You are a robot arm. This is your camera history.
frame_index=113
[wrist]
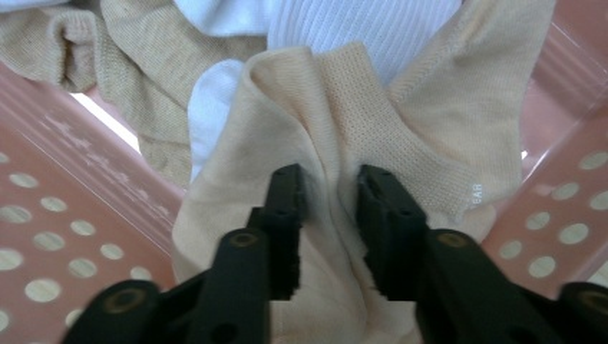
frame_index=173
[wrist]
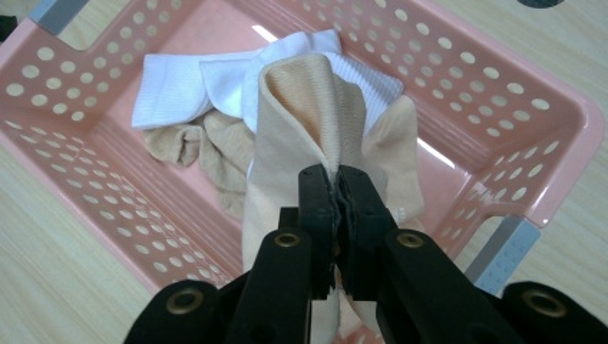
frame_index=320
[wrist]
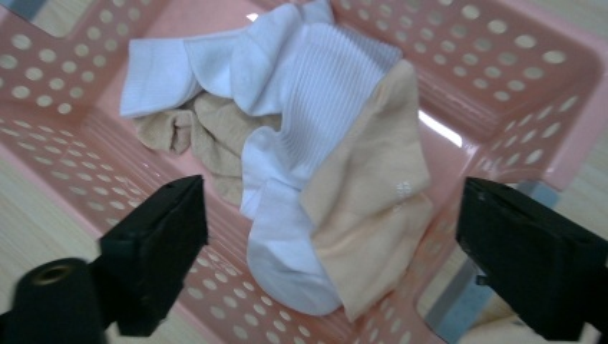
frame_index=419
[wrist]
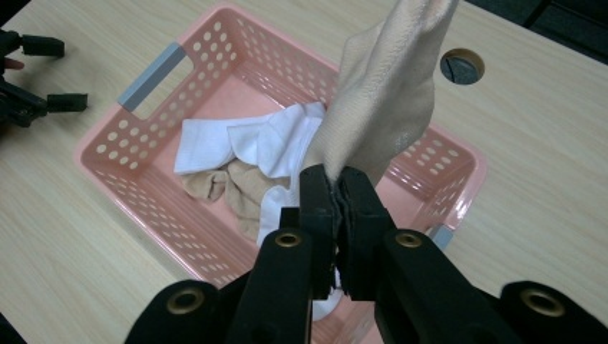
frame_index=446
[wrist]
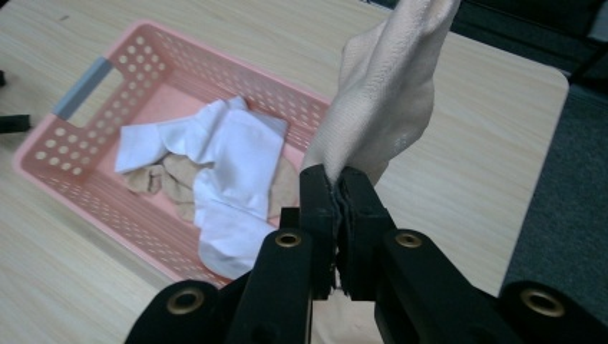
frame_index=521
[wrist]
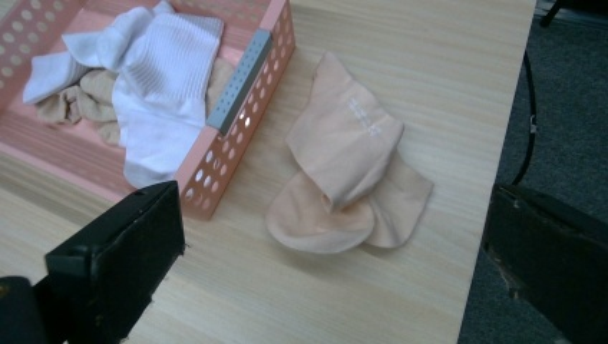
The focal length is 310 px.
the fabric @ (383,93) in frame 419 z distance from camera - 9.4 centimetres
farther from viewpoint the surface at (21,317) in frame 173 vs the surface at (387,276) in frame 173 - the surface at (21,317) in frame 173
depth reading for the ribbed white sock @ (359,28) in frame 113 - 11.5 centimetres
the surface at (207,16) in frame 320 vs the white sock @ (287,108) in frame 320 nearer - the white sock @ (287,108) in frame 320
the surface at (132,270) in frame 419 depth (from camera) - 32.1 centimetres
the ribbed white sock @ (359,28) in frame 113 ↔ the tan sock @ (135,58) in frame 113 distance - 8.4 centimetres
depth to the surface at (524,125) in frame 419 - 32.9 centimetres
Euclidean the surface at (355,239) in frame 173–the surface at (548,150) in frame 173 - 14.3 centimetres
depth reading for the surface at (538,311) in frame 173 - 5.4 centimetres
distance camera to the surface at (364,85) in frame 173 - 22.8 centimetres
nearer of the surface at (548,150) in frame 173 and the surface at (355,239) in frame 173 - the surface at (355,239) in frame 173
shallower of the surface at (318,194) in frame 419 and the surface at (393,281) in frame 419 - the surface at (393,281) in frame 419
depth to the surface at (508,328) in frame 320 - 19.9 centimetres
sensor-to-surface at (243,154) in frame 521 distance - 27.3 centimetres
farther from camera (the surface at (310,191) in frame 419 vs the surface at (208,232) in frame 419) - the surface at (208,232) in frame 419
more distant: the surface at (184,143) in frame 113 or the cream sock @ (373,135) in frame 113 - the surface at (184,143) in frame 113
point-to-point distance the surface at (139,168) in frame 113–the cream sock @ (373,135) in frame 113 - 11.0 centimetres
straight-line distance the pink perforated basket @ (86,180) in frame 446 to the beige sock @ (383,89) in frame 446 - 40.6 centimetres
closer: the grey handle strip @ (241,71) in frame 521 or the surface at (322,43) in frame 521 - the grey handle strip @ (241,71) in frame 521
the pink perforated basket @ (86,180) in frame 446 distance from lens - 37.7 centimetres
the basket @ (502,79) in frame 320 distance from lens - 18.1 centimetres
